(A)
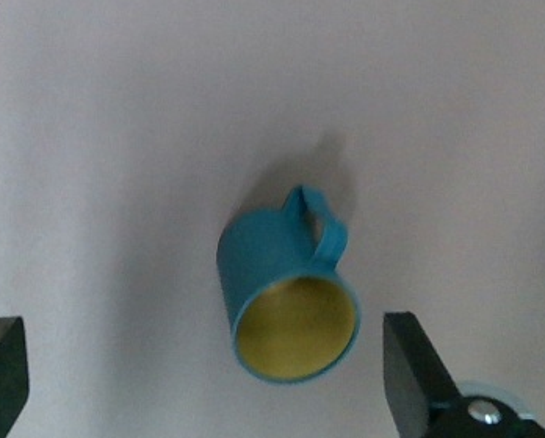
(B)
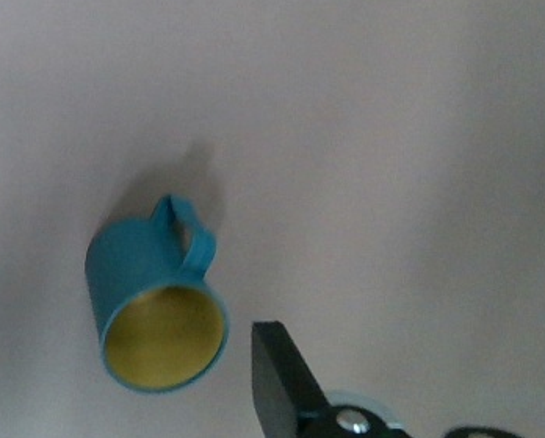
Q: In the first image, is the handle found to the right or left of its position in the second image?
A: Right
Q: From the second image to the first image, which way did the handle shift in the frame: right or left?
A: Right
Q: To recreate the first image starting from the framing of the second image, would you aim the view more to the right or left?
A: Left
